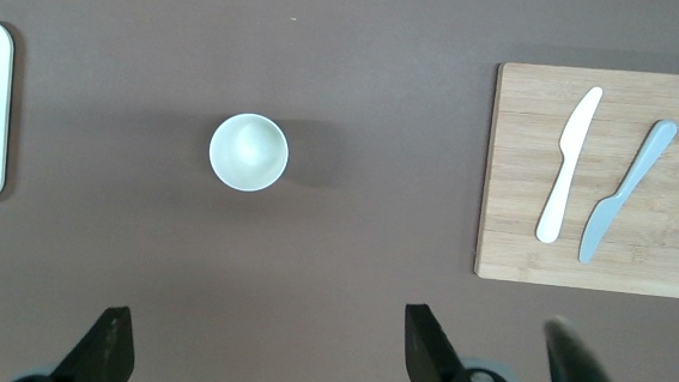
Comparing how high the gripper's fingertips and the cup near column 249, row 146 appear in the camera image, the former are lower.
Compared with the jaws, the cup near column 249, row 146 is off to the left.
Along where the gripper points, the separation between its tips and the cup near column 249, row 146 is 37.7 cm.
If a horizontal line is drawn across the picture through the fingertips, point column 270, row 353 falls below it.
